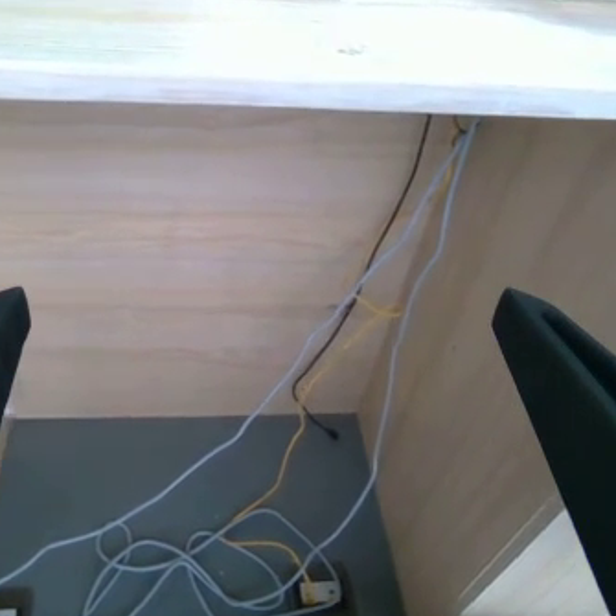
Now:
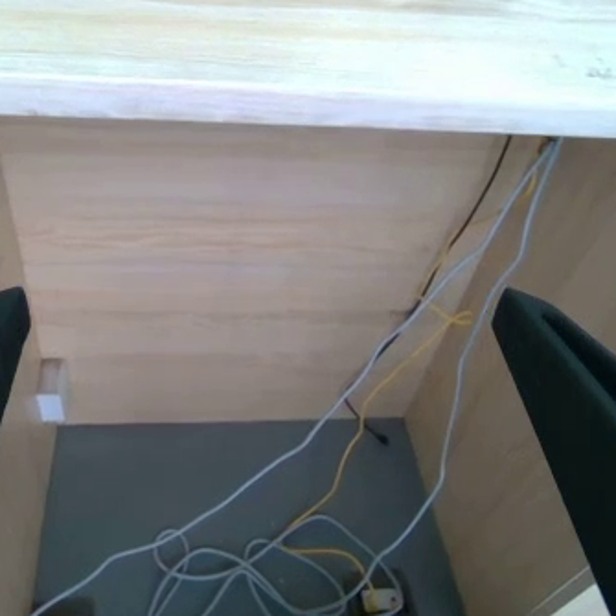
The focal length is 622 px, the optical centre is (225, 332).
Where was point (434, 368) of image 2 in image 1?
[378, 363]
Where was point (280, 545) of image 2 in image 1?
[222, 537]
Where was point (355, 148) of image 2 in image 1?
[275, 142]
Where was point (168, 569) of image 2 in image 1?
[108, 560]
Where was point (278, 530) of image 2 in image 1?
[222, 523]
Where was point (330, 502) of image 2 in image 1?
[274, 496]
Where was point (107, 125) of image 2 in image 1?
[27, 121]
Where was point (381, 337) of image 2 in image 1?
[323, 331]
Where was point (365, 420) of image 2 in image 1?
[309, 414]
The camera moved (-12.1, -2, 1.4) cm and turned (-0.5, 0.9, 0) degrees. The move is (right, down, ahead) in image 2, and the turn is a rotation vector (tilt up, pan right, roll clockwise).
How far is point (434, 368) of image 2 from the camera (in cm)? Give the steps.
Match in image 1: (378, 363)
Lens distortion: small
Corrected for the turn = (378, 363) rotated by (0.5, -0.9, 0) degrees = (368, 357)
Disparity in x = 368 - 434 = -66 px
Pixels from centre = 368 - 225 = 143 px
Depth = (focal length * move right - pixels from centre * move ahead) / disparity = (622 * (-12.1) - 143 * 1.4) / (-66) = (-7526.2 - 200.2) / (-66) = -7726.4 / (-66) = 117.1 cm
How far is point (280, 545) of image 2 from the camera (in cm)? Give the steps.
Match in image 1: (222, 537)
Lens distortion: small
Corrected for the turn = (222, 537) rotated by (0.5, -0.9, 0) degrees = (212, 531)
Disparity in x = 212 - 280 = -68 px
Pixels from centre = 212 - 225 = -13 px
Depth = (focal length * move right - pixels from centre * move ahead) / disparity = (622 * (-12.1) - (-13) * 1.4) / (-68) = (-7526.2 - (-18.2)) / (-68) = -7508 / (-68) = 110.4 cm
